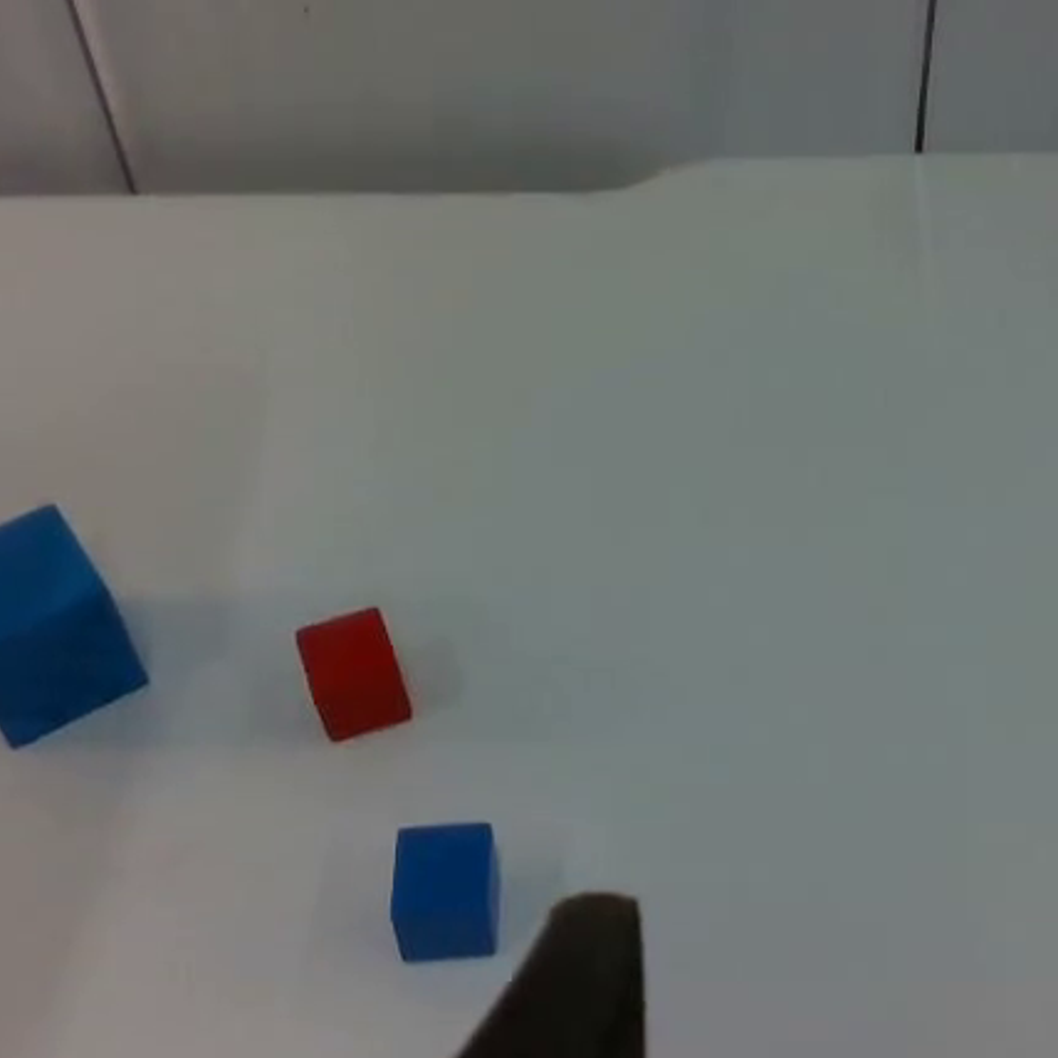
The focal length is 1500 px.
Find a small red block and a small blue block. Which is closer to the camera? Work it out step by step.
Small red block: at (349, 658), depth ≈ 49.8 cm
Small blue block: at (448, 873), depth ≈ 44.2 cm
Comparison: 44.2 < 49.8
Closer: small blue block
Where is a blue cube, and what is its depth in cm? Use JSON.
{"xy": [25, 606], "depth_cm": 48.8}
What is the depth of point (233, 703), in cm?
52.3
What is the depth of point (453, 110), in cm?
74.2
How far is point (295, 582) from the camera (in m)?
0.562
